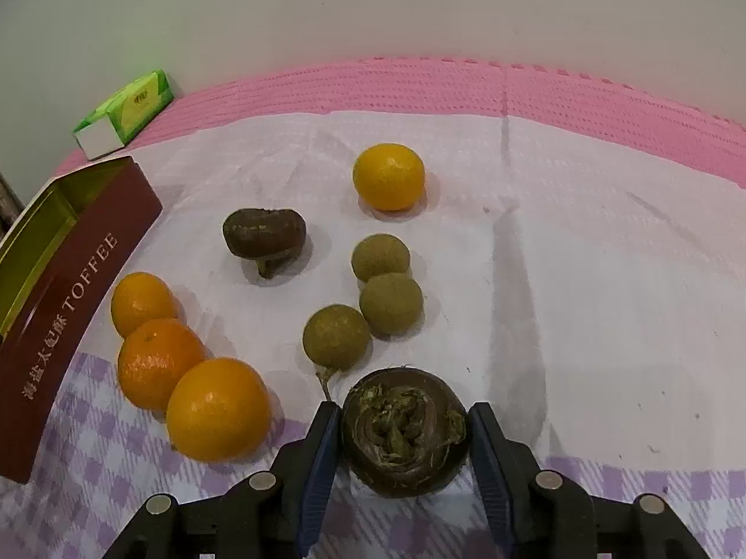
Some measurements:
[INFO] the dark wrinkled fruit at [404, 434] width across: 0.04 metres
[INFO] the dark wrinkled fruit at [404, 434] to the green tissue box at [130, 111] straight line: 0.52 metres
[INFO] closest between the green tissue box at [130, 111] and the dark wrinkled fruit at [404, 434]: the dark wrinkled fruit
